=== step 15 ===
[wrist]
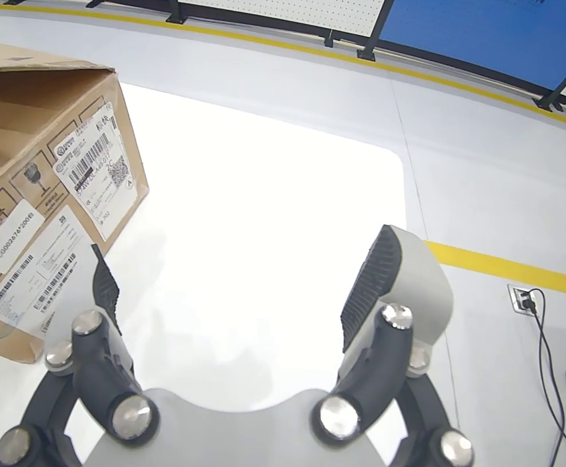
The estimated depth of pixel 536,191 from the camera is 63.7 in.
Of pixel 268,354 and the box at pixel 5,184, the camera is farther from pixel 268,354.
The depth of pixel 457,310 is 43.1 in.
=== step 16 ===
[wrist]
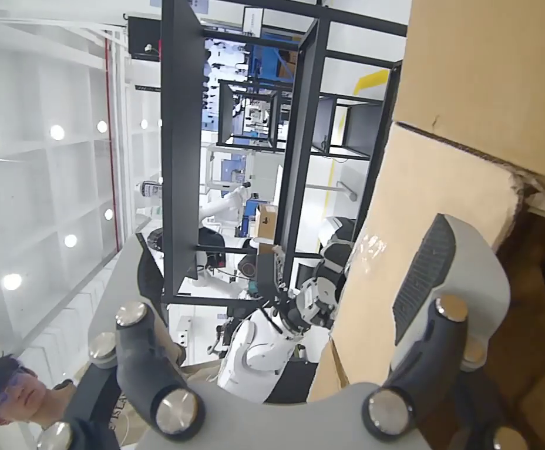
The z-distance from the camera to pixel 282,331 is 19.2 in.
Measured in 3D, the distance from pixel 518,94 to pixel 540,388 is 10.3 in.
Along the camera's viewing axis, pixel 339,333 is 11.4 in out.
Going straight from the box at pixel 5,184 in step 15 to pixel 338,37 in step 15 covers 99.1 in.
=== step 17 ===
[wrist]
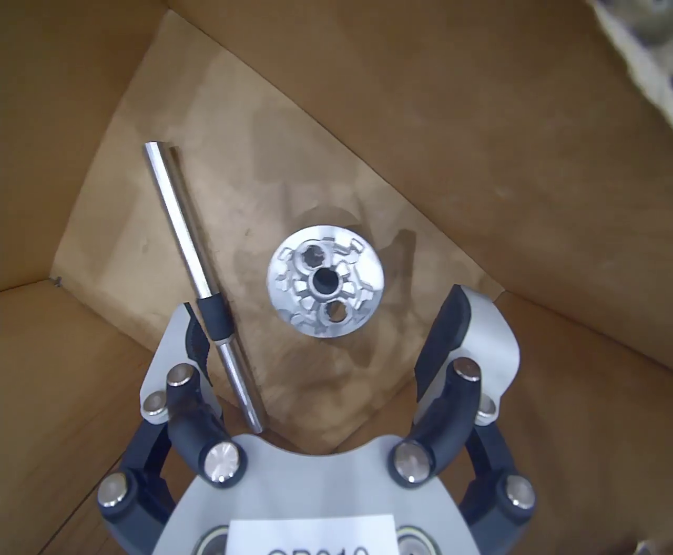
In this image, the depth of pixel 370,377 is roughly 8.1 in.
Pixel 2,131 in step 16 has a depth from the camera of 133.2 in.
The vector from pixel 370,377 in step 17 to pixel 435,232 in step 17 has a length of 4.8 in.
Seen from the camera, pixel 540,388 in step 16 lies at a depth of 8.6 in.
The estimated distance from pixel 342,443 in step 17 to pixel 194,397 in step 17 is 7.7 in.
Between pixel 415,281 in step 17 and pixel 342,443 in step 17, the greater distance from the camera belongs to pixel 342,443 in step 17.
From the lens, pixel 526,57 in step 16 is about 3.4 in away.
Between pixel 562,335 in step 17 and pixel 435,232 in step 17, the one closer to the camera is pixel 562,335 in step 17.
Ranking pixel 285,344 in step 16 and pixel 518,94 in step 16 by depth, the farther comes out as pixel 285,344 in step 16.
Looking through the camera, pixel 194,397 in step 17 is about 3.0 in away.
